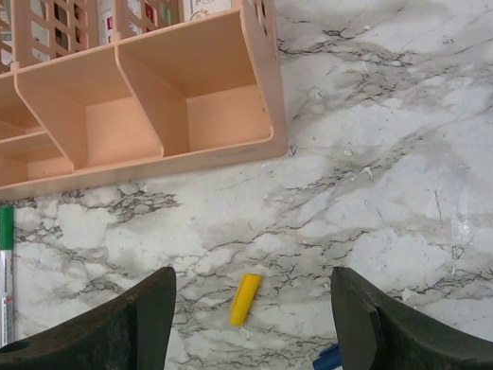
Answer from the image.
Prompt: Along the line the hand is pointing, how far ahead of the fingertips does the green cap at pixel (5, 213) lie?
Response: about 155 millimeters

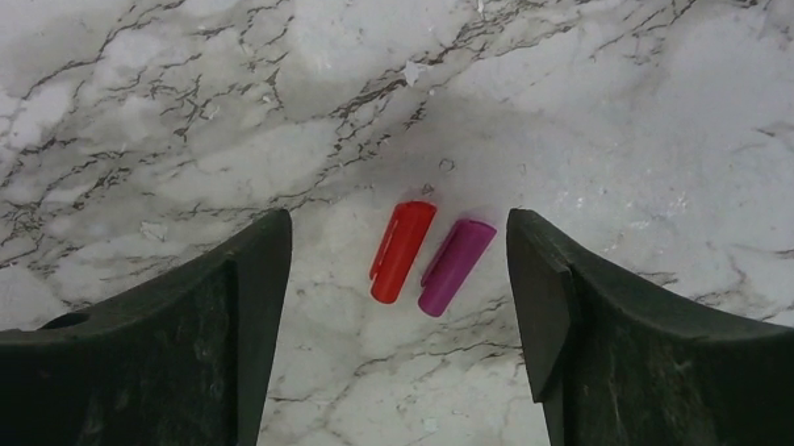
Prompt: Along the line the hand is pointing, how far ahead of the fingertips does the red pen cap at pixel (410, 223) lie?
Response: about 23 millimeters

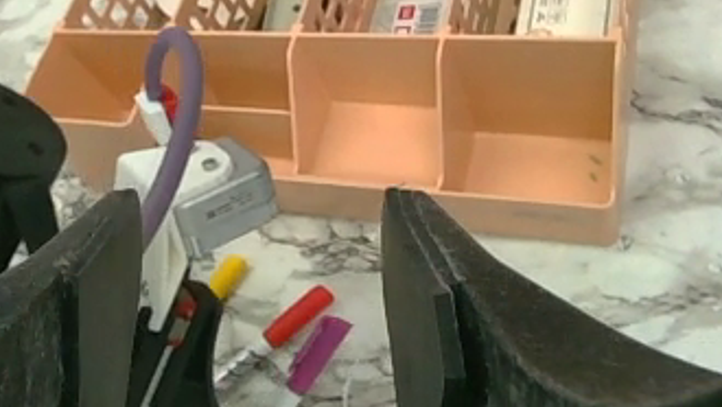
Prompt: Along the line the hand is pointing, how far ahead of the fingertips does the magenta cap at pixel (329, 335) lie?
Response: about 108 millimeters

